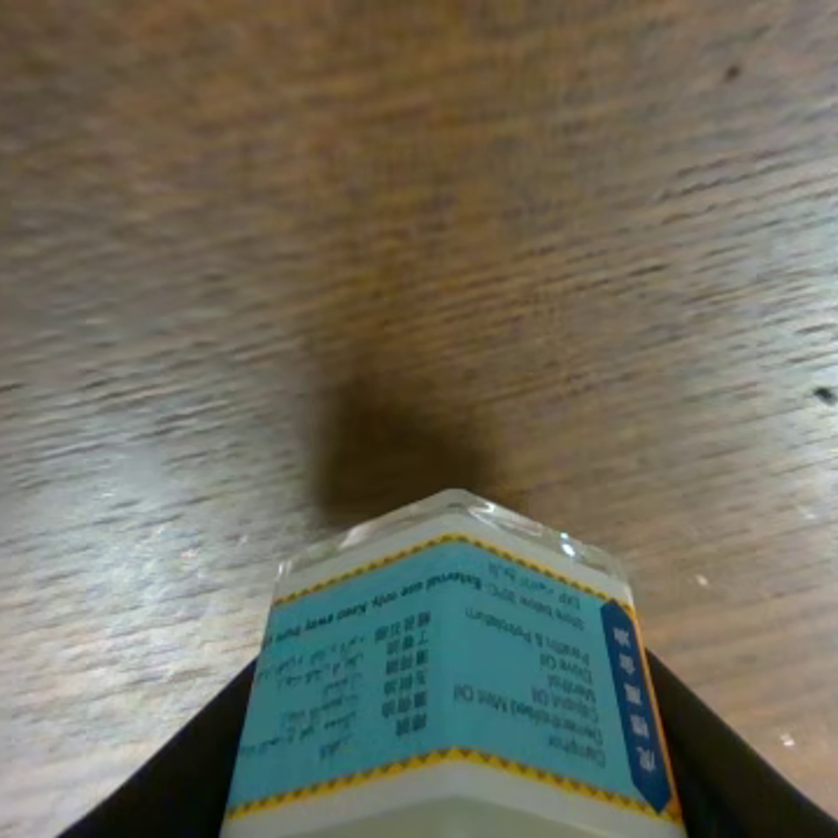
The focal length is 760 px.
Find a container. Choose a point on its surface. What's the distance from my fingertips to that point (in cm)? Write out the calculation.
Where the fingertips would meet: pixel (451, 687), depth ≈ 9.5 cm
Container: pixel (455, 718), depth ≈ 6.4 cm
Ahead = object depth - fingertip depth = 6.4 - 9.5 = -3.1 cm
Right of the fingertips ≈ 0.1 cm
Down from the fingertips ≈ -0.8 cm
Total distance = sqrt(ahead^2 + right^2 + down^2) = sqrt((-3.1)^2 + 0.1^2 + (-0.8)^2) = 3.2 cm
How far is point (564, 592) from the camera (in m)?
0.084
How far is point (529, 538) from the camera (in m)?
0.087
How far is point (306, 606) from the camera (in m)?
0.082
